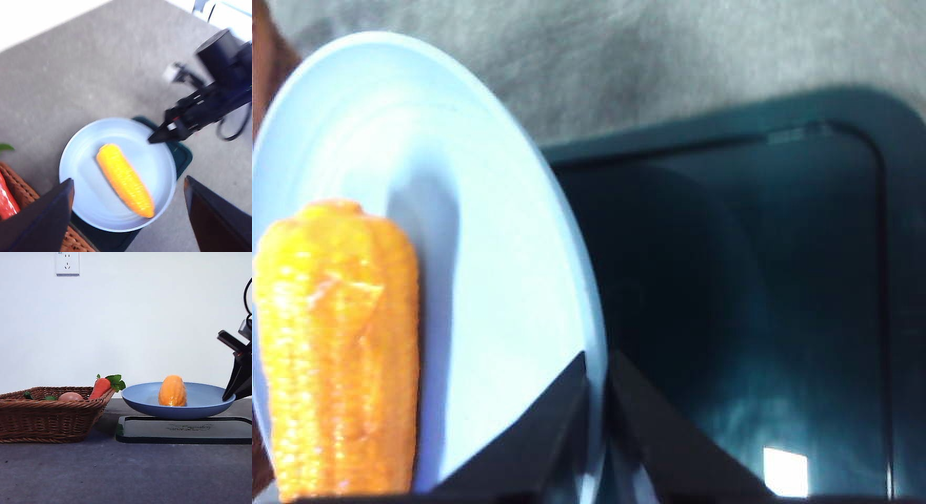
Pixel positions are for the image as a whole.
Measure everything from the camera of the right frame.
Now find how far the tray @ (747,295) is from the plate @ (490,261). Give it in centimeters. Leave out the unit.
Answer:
9
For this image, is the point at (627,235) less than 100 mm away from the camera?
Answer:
Nope.
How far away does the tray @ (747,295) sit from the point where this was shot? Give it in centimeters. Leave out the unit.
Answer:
15
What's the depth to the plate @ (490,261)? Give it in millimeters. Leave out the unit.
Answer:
160
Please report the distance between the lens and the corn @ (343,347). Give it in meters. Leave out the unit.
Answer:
0.15
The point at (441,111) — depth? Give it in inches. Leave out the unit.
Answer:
6
